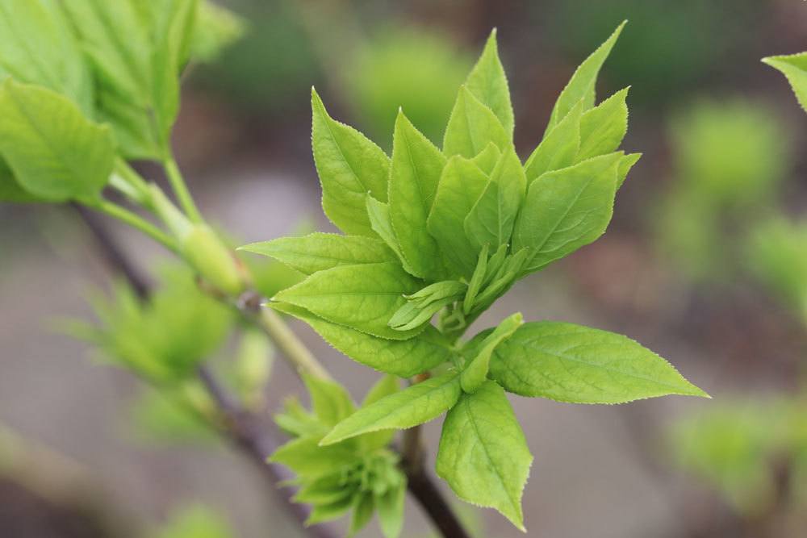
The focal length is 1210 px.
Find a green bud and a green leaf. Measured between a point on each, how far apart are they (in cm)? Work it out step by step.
Green bud: at (211, 259), depth ≈ 25.4 cm
Green leaf: at (583, 366), depth ≈ 20.6 cm
Offset in the image plane ≈ 7.4 cm
Depth offset = 25.4 − 20.6 = 4.8 cm
Total distance = √(offset in the image plane² + depth offset²) = √(7.4² + 4.8²) = 8.8 cm
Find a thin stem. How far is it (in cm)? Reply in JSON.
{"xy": [135, 223], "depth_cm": 25.6}
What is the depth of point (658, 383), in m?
0.199
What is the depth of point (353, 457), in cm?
24.7
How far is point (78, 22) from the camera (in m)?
0.270
